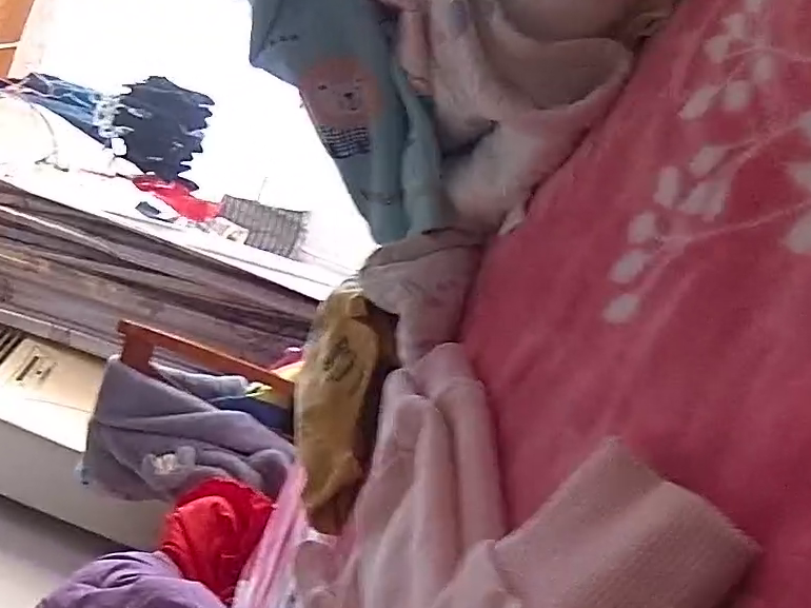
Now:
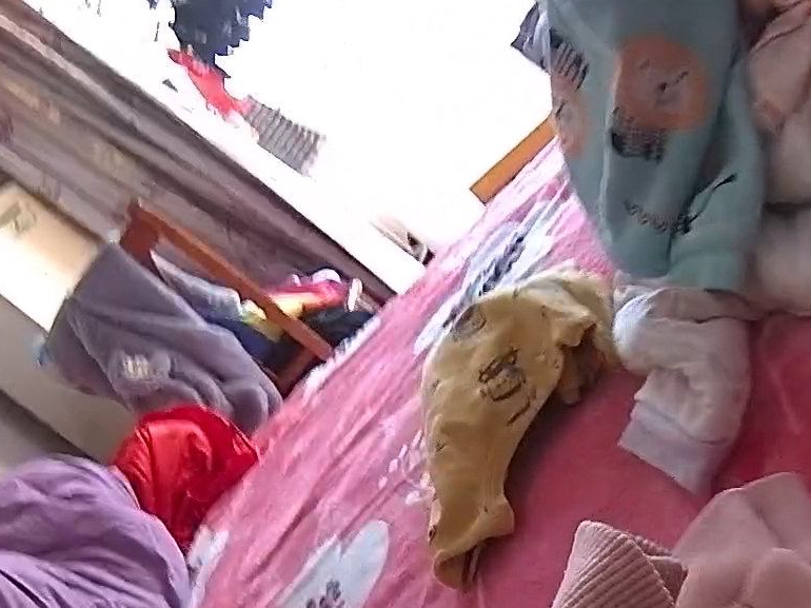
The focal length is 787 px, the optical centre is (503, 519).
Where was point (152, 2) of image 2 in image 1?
[101, 140]
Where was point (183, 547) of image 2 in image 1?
[226, 600]
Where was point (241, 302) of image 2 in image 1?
[247, 383]
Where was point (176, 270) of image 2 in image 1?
[178, 370]
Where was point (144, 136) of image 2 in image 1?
[129, 262]
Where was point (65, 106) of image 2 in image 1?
[52, 256]
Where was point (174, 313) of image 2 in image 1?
[187, 408]
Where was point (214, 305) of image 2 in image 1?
[222, 391]
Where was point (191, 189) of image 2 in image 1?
[186, 296]
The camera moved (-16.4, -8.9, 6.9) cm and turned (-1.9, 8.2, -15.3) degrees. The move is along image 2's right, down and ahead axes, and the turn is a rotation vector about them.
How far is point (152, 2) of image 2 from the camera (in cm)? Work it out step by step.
Match in image 1: (101, 140)
Lens distortion: too large to triangulate
Estimated depth ~ 194.7 cm
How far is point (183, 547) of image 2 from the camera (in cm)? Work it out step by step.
Match in image 1: (226, 600)
Lens distortion: too large to triangulate
Estimated depth ~ 106.5 cm
